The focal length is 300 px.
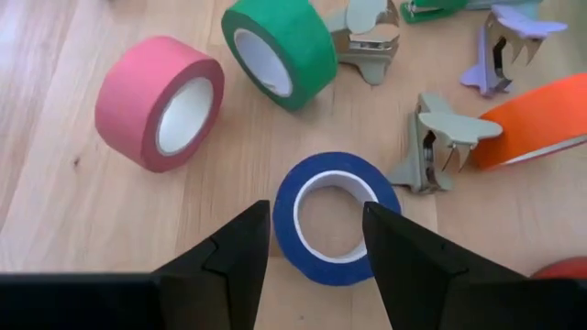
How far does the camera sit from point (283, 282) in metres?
0.154

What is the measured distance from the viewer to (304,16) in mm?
131

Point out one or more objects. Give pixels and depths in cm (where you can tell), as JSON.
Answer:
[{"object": "wooden table", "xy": [63, 211], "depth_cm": 16.2}, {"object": "pale grey-green claw-shaped staple remover", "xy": [438, 142]}]

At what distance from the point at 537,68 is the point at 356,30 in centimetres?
13.4

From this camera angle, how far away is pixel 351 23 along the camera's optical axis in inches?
6.03

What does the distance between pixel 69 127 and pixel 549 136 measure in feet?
0.811

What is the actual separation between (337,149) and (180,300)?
0.471 ft

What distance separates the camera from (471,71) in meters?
0.188

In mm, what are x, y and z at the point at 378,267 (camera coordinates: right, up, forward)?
(27, -32, 92)

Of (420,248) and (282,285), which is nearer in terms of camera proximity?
(420,248)

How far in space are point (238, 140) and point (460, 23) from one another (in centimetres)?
17.0

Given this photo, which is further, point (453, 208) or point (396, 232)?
point (453, 208)

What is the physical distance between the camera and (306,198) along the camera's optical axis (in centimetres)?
16.6

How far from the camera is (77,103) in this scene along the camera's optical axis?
181 mm

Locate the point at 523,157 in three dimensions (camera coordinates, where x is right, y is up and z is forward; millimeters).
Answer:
(113, 4, 144)

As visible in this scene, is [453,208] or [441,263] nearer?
[441,263]

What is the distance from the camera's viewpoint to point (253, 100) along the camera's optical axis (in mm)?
183

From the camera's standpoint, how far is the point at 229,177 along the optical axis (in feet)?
0.555
